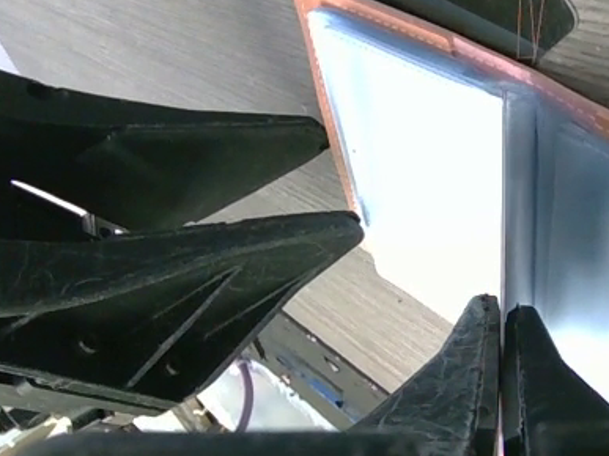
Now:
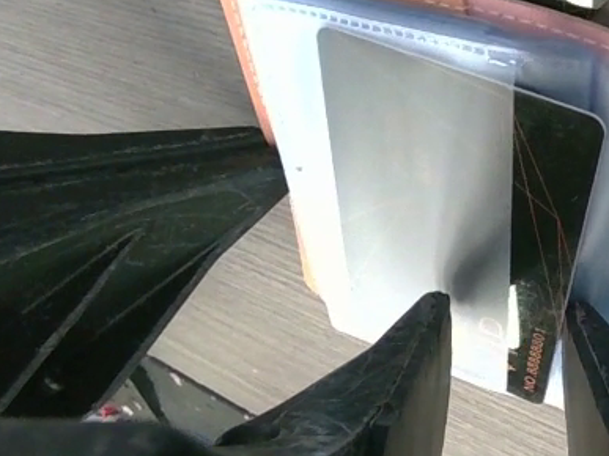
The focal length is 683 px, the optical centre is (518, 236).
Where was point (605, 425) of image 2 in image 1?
on the gripper
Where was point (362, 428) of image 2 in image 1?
on the gripper
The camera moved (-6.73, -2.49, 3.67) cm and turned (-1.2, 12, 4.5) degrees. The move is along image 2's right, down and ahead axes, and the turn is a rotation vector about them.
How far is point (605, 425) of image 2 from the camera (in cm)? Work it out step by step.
Match in image 1: it moves with the camera, so can't triangulate
Depth ≈ 8.0 cm
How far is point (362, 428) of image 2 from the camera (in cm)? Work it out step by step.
Match in image 1: it moves with the camera, so can't triangulate
Depth ≈ 7.7 cm
